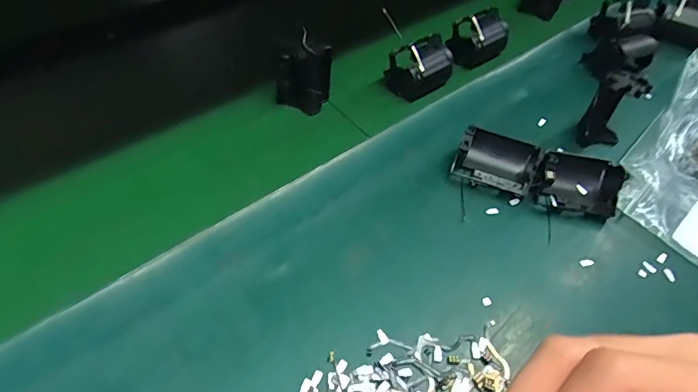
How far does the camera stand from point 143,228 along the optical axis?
548 mm

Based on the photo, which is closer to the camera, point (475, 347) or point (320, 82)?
point (475, 347)

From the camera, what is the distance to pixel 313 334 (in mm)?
346

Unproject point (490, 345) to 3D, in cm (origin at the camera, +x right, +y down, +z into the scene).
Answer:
(10.3, 11.0, 35.0)

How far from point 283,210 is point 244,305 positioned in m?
0.09

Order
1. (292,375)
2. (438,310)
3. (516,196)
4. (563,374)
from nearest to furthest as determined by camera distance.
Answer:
(563,374), (292,375), (438,310), (516,196)

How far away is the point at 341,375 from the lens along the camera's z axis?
1.065ft

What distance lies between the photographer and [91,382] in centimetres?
30.6

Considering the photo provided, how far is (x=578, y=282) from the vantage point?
1.305 ft

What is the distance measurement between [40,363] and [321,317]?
185 millimetres

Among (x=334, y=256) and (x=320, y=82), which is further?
(x=320, y=82)

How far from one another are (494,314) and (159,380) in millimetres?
245

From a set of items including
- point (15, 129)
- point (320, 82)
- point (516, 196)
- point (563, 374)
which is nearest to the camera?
point (563, 374)

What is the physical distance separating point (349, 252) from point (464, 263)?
3.76 inches

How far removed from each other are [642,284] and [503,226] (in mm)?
122

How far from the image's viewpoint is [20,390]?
29.5 centimetres

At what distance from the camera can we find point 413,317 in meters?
0.36

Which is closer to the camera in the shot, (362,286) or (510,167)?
(362,286)

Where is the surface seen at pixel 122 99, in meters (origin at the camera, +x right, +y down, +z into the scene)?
(-0.363, -0.155, 0.765)

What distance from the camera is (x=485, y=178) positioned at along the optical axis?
1.440 feet

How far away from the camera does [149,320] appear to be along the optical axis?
1.091ft

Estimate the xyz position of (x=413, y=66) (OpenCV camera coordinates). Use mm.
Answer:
(68, -138, 505)

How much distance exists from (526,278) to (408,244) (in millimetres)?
101
